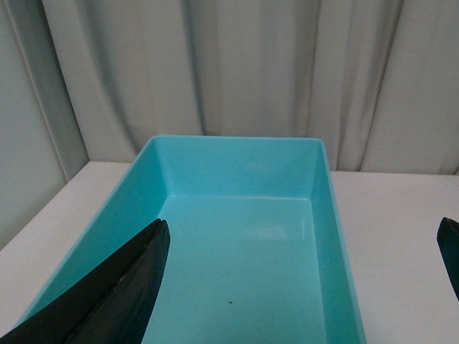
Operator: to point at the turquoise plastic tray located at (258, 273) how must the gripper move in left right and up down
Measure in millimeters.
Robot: 21 millimeters to the left / 251 millimeters down
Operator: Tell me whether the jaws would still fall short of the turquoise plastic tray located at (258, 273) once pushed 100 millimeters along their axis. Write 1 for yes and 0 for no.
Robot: 1
